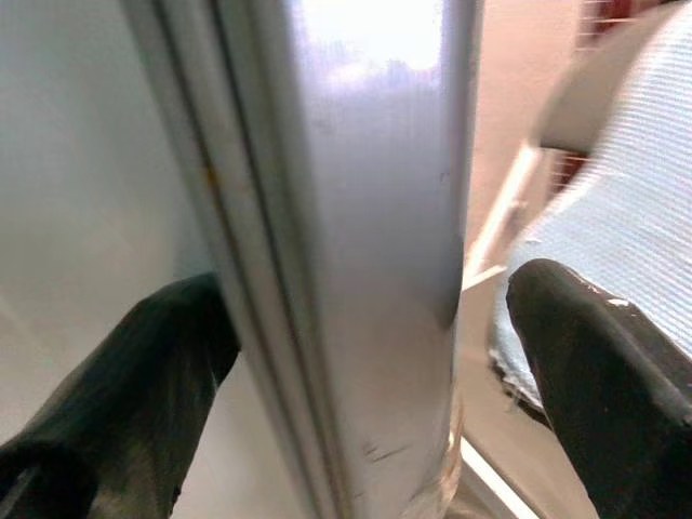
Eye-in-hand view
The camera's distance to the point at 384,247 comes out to 0.071 m.
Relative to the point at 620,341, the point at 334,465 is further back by 0.033 m.
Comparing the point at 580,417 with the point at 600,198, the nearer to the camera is the point at 580,417.
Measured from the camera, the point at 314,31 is 0.055 m away.
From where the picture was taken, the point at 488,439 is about 0.467 m away.
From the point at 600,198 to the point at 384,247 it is 0.489 m.
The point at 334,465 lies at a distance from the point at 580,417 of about 0.052 m.
